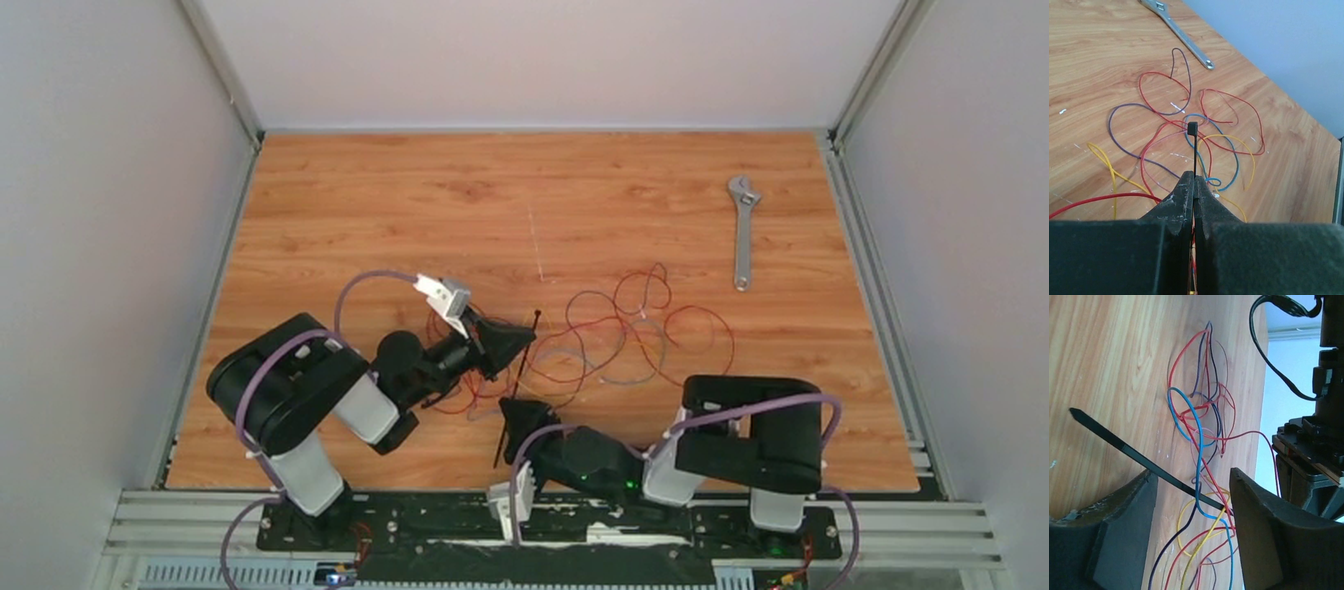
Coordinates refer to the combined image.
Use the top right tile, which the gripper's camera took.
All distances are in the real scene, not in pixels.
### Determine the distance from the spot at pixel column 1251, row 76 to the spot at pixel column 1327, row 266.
59.9 cm

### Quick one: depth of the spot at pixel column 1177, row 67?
42.9 cm

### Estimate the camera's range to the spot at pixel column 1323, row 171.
47.0 cm

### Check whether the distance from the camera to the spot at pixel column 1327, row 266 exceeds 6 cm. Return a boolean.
false

